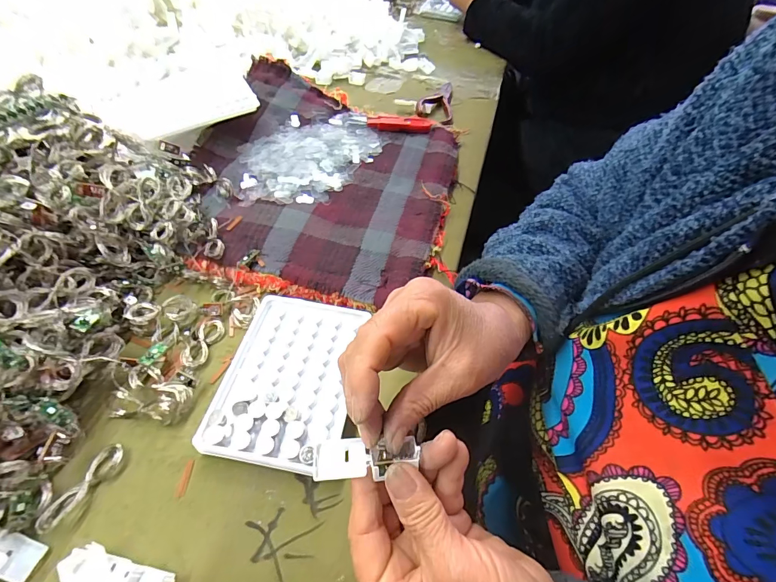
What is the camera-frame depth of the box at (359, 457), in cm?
20.7
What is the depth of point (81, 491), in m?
0.240
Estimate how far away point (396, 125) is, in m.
0.505
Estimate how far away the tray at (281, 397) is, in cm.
29.6
